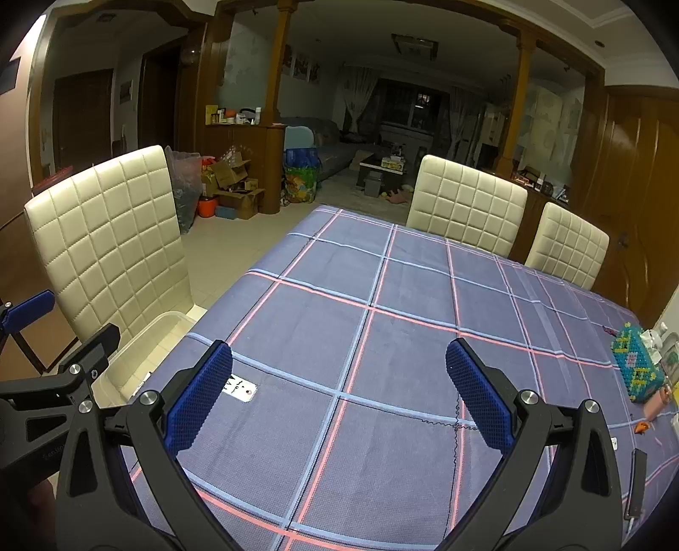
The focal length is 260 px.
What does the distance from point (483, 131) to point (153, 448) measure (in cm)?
527.2

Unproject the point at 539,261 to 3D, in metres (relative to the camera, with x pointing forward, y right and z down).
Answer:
(0.736, 0.719, -0.039)

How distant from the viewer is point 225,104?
84.80 inches

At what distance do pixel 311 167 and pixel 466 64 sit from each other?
10.828 ft

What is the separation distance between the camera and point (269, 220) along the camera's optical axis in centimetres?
235.9

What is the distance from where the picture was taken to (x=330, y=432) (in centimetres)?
23.9

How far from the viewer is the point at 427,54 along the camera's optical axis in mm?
2951

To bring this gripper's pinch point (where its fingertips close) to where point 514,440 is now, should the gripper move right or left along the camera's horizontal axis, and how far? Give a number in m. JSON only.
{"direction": "right", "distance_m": 0.049}

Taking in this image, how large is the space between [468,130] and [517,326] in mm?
5747

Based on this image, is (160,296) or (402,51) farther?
(402,51)

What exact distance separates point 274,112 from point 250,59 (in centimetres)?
77.5

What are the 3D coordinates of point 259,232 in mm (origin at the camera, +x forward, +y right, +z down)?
(2153, -675, -339)

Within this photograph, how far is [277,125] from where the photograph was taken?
2.04m

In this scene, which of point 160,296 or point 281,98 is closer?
point 160,296

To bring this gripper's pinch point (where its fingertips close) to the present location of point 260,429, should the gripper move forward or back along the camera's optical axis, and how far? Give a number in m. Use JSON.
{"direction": "forward", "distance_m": 0.098}

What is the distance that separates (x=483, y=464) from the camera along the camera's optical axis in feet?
0.67

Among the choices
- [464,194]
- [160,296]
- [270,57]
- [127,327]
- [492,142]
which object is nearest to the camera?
[127,327]

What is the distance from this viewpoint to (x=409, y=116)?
16.511ft

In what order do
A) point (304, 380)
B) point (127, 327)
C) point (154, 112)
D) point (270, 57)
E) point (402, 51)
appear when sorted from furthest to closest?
point (402, 51) → point (154, 112) → point (270, 57) → point (127, 327) → point (304, 380)

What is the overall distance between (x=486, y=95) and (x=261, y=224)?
5300 millimetres

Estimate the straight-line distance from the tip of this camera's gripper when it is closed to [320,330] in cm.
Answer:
23.5

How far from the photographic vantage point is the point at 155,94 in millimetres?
2052

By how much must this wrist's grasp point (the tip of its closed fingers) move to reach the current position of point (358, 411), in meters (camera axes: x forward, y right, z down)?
(0.134, 0.021, 0.120)

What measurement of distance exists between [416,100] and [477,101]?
1394mm

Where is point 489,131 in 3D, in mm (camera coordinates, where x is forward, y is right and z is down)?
(3649, 2719, -2544)

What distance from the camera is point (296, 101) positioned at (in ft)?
12.11

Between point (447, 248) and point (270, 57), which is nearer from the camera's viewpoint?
point (447, 248)
